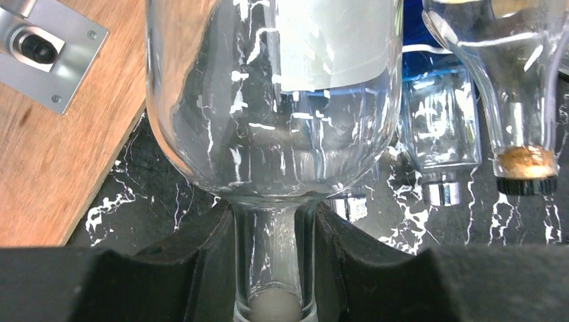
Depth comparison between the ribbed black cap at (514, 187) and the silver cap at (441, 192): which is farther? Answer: silver cap
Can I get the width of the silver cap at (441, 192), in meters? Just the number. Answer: 0.022
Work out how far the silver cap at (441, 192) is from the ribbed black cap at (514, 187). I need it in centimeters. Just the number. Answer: 10.1
